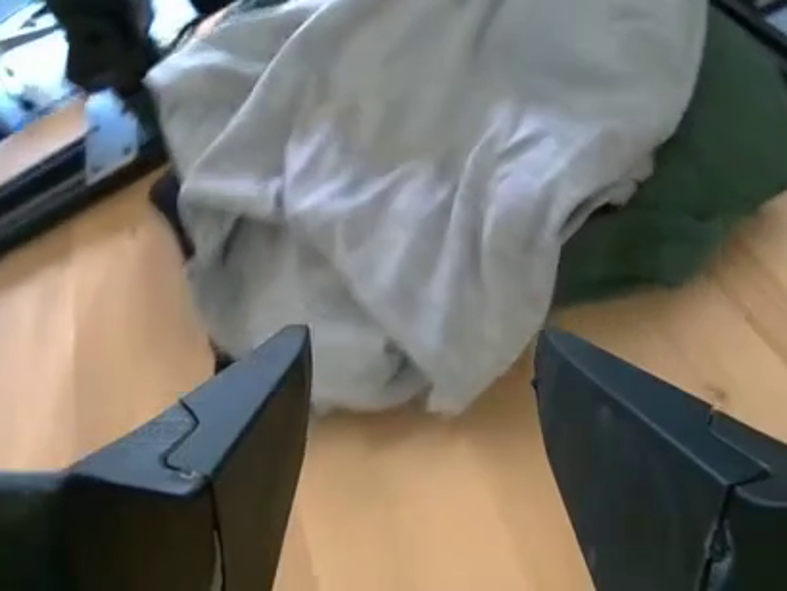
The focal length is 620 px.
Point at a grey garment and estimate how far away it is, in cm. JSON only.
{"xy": [442, 150], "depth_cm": 29.5}
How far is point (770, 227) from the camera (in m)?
0.303
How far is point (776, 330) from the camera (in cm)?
27.8
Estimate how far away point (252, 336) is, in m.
0.348
